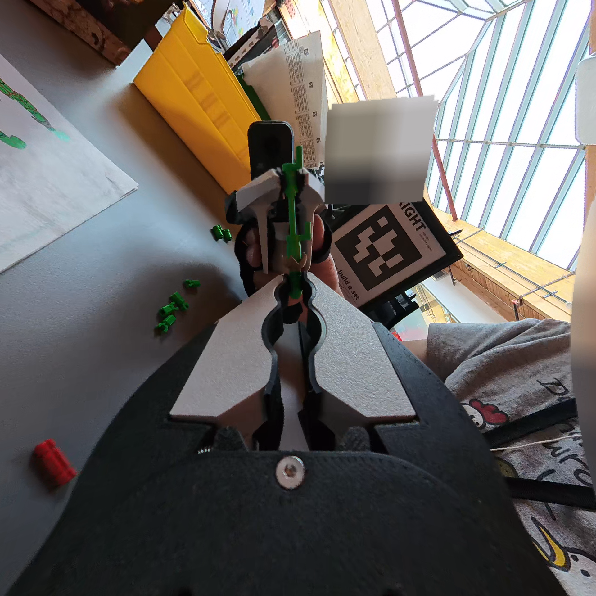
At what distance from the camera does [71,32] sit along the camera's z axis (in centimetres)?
23.6

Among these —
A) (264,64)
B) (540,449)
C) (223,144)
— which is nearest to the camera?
(540,449)

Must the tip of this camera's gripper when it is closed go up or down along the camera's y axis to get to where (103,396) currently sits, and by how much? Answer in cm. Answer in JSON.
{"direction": "down", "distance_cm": 5.6}

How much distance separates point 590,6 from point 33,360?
3131 mm

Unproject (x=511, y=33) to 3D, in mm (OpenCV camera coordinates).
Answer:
(3583, -4442, 4192)

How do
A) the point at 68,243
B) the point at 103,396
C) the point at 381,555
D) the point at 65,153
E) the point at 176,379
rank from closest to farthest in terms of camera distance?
the point at 381,555
the point at 176,379
the point at 103,396
the point at 68,243
the point at 65,153

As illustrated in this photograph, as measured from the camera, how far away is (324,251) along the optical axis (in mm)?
264

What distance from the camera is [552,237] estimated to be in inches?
184.85

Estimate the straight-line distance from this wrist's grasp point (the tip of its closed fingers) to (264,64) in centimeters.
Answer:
69.8

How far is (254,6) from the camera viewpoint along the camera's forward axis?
3.330ft

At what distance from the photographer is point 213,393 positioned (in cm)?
7.0

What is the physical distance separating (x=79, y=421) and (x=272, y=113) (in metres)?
0.758

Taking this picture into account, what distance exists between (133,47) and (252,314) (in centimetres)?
37.3

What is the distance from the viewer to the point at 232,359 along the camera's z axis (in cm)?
8.0

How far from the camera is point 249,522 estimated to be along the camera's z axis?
0.143ft

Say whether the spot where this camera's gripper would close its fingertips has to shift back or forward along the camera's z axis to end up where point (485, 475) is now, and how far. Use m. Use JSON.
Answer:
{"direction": "back", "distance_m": 0.100}

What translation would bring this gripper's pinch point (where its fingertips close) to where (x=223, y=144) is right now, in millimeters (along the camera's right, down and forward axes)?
(-105, -204, 202)

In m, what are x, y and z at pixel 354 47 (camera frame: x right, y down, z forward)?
(1.052, -4.674, 4.668)

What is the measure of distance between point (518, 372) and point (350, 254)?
412 millimetres

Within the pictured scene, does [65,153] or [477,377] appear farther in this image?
[477,377]

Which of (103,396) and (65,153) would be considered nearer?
(103,396)

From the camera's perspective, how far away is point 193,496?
0.047m

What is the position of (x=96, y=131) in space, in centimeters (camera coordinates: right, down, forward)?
(-15.7, -12.9, 19.4)

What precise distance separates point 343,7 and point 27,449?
6.757 meters

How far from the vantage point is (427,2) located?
15.597 feet

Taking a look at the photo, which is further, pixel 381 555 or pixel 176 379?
pixel 176 379

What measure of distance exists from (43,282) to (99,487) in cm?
10.1
